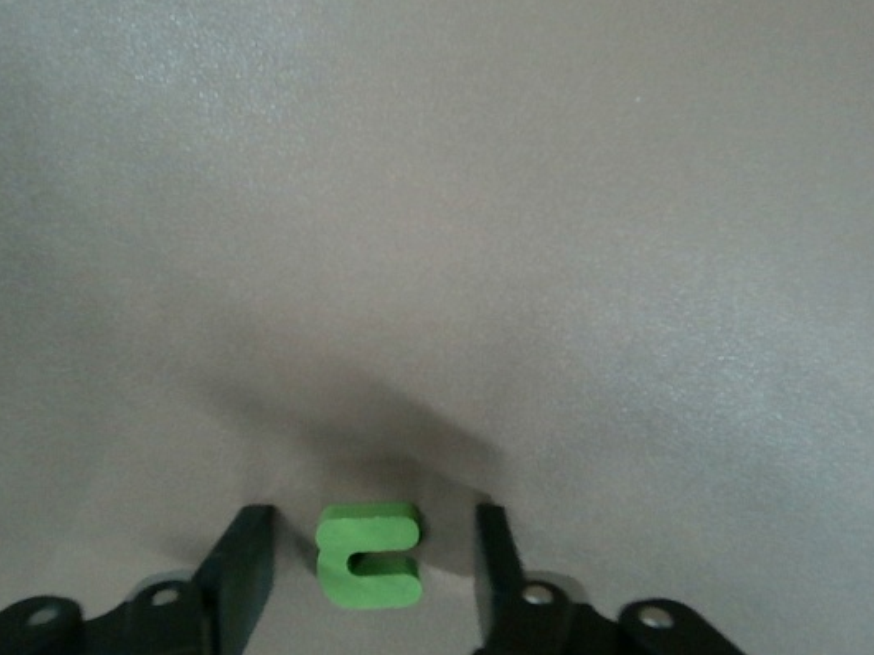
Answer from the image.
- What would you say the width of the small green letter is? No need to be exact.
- 21 millimetres
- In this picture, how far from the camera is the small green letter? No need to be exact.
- 149 millimetres
